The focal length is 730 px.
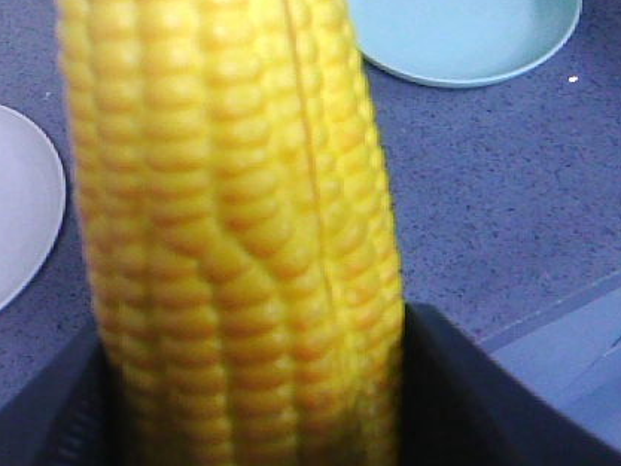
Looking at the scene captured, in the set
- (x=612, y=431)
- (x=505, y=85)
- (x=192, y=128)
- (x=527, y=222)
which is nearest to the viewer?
(x=192, y=128)

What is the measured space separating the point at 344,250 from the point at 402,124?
448 mm

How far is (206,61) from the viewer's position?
3.19 inches

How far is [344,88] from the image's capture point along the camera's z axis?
0.092 m

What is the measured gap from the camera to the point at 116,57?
8.2 centimetres

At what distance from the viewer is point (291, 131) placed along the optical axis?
8.7cm

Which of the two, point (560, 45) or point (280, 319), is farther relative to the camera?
point (560, 45)

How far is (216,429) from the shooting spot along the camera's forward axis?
0.083 m

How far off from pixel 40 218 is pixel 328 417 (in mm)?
446

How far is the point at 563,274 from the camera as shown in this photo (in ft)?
1.589

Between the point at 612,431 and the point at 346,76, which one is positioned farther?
the point at 612,431

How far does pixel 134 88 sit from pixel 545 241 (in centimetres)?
44.7

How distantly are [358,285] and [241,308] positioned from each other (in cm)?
1.7

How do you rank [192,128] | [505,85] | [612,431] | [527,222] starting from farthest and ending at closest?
[612,431] → [505,85] → [527,222] → [192,128]

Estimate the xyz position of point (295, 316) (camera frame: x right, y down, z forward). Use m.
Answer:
(-0.002, 0.010, 0.092)

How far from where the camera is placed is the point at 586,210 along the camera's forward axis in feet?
1.658

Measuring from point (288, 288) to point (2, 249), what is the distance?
43.8 centimetres

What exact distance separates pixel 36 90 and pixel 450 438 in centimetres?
52.5

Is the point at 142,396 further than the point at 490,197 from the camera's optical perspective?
No

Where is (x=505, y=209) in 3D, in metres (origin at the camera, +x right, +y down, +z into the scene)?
(0.129, -0.016, 0.503)

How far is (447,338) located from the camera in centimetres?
10.2

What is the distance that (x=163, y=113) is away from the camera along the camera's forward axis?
0.082 metres

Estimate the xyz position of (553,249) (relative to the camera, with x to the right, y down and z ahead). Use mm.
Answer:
(155, 10, 492)
